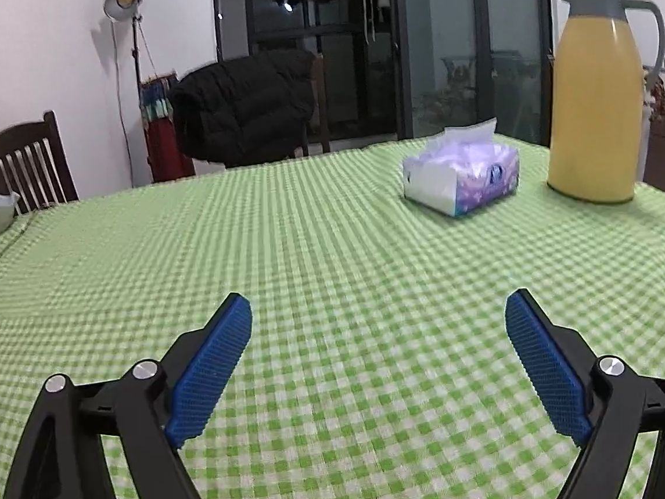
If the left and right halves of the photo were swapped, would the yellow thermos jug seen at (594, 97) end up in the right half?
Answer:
No.
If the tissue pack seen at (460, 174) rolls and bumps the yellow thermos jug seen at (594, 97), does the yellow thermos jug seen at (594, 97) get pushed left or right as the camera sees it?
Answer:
Right.
